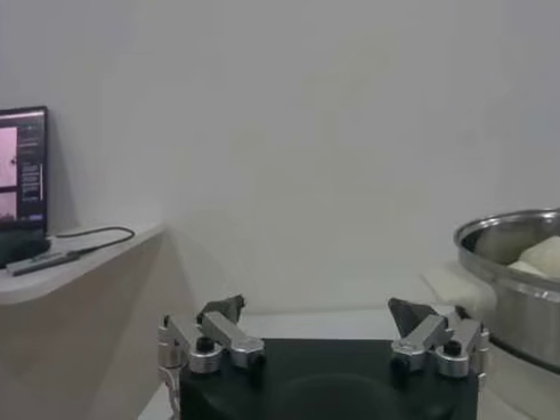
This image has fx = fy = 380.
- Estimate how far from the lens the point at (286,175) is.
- 708 millimeters
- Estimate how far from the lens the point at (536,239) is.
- 441 millimeters
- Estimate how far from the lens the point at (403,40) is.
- 647 millimeters
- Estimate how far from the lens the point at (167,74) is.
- 713 millimeters
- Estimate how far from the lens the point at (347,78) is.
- 669 millimeters
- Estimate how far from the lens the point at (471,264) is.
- 341 millimeters
